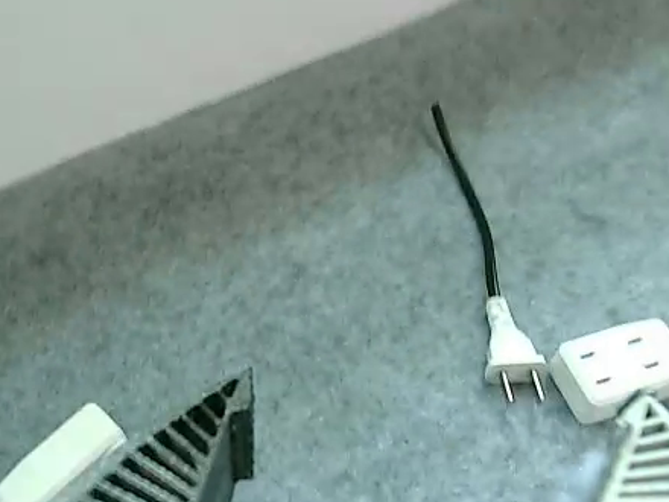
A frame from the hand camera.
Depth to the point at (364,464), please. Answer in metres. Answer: The depth is 0.275 m.
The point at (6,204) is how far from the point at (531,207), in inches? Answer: About 11.0 in, straight-line.
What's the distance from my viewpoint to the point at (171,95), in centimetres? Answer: Looks like 40.1 cm.
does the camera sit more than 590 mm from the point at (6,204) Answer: No.
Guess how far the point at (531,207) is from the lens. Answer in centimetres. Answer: Looks like 36.5 cm.
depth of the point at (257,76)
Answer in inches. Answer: The camera is 16.8 in from the point at (257,76).
